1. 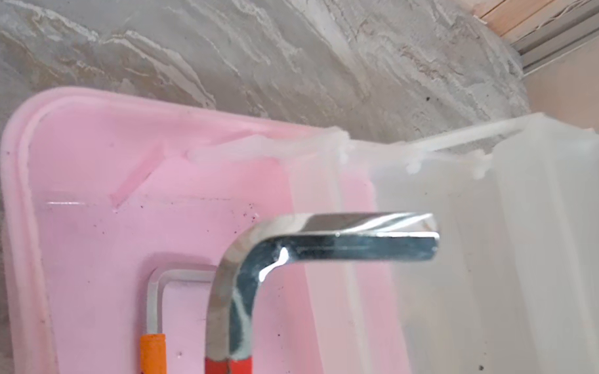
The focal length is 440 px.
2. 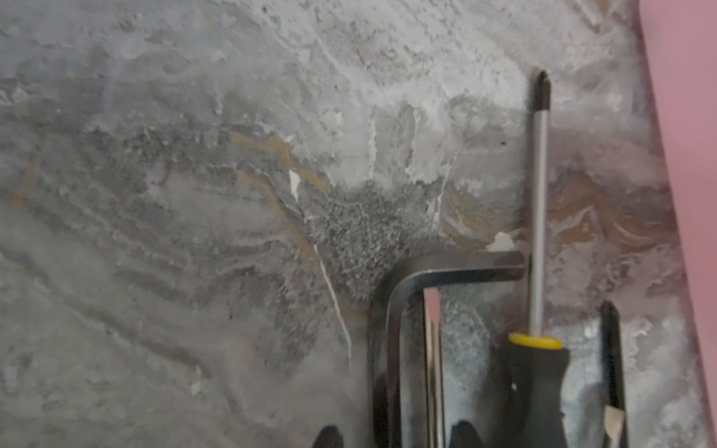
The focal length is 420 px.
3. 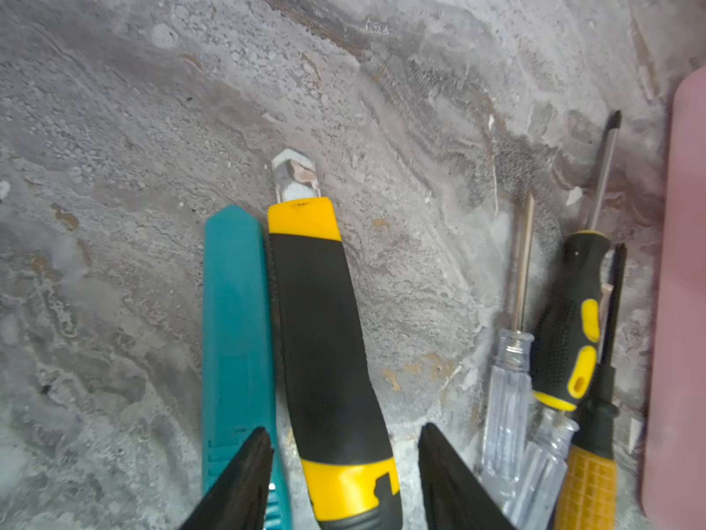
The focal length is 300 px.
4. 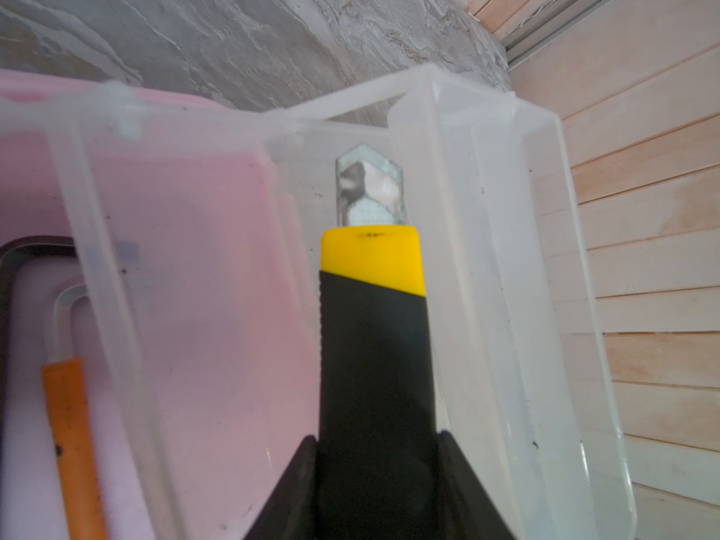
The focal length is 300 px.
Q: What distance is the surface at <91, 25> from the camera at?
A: It's 15.9 centimetres away.
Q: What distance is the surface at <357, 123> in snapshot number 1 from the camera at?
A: About 35.7 centimetres.
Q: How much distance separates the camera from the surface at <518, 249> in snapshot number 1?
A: Around 19.5 centimetres.
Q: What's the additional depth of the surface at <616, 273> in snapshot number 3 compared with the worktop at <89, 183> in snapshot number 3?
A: The surface at <616, 273> in snapshot number 3 sits 5.4 centimetres further back.
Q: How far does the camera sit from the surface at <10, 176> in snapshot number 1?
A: Its depth is about 11.0 centimetres.
